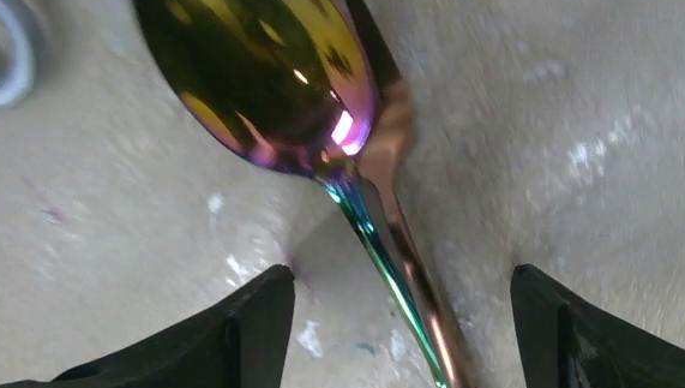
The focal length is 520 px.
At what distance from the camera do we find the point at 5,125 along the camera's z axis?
151mm

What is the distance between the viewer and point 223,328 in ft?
0.33

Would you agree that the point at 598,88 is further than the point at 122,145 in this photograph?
No

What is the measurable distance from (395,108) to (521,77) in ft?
0.11

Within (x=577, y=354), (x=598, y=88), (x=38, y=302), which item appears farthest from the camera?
(x=38, y=302)

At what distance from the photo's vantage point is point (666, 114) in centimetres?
12.9

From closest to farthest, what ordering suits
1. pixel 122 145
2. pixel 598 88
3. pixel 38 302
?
pixel 598 88, pixel 122 145, pixel 38 302

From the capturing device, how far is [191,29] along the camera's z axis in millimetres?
101

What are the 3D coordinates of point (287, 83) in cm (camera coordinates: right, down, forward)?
(-1.0, -2.1, 10.2)

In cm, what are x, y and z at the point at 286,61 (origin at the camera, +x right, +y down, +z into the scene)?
(-1.0, -2.5, 10.1)

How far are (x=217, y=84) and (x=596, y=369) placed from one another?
85mm

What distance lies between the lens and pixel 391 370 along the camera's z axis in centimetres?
16.4

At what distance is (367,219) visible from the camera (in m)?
0.14

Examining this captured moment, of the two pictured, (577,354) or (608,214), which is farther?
(608,214)

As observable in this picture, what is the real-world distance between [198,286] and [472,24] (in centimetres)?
10.8

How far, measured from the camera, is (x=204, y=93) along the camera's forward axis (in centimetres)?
10.6

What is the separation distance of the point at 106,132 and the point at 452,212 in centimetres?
9.6

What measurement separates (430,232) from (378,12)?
0.197ft

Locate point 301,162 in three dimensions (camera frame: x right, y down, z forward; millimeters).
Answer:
(-8, -6, 112)

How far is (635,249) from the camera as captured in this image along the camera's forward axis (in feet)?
0.46

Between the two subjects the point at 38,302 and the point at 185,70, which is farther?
the point at 38,302

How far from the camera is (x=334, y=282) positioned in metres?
0.16
